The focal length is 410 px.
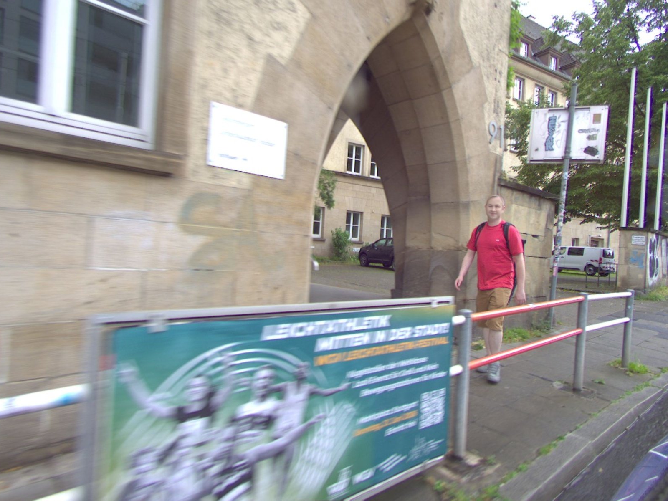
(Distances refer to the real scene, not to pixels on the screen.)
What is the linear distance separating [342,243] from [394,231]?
1654 centimetres

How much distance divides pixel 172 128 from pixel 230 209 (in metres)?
0.68

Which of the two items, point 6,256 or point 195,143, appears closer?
point 6,256

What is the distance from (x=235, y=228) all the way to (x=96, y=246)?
3.12ft

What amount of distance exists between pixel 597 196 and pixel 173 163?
20.1m

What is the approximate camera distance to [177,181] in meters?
2.86

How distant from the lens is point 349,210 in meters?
24.7

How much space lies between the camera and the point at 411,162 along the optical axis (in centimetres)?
602

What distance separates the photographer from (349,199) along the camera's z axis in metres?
24.2

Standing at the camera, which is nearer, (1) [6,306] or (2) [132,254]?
(1) [6,306]

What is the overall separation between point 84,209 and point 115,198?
0.61 ft

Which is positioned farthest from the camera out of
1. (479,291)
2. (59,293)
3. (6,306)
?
(479,291)

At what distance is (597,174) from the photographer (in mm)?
17941

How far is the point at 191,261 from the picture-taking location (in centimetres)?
294

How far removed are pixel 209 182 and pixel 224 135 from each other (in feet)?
1.20

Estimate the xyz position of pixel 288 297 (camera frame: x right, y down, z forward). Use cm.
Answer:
(-61, 60, 554)

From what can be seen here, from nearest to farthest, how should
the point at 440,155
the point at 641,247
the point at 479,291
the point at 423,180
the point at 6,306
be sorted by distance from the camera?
the point at 6,306, the point at 479,291, the point at 440,155, the point at 423,180, the point at 641,247

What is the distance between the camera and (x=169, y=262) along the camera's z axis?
285 centimetres

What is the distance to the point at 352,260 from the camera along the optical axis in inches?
905

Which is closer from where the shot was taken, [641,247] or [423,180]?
[423,180]

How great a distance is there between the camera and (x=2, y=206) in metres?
2.24

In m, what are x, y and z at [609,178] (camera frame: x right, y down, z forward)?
(11.72, -2.94, 17.72)

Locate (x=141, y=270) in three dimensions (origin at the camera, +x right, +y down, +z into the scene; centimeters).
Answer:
(-127, 12, 273)
